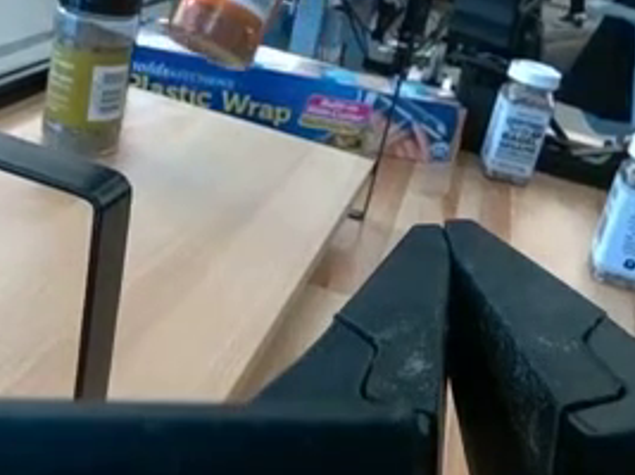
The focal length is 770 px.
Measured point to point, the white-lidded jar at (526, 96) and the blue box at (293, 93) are 203 mm apart.
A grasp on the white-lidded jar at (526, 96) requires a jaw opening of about 51 mm.
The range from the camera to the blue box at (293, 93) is 674 mm.
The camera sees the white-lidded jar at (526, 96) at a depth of 674 mm.
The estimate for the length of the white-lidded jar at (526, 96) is 109 mm.
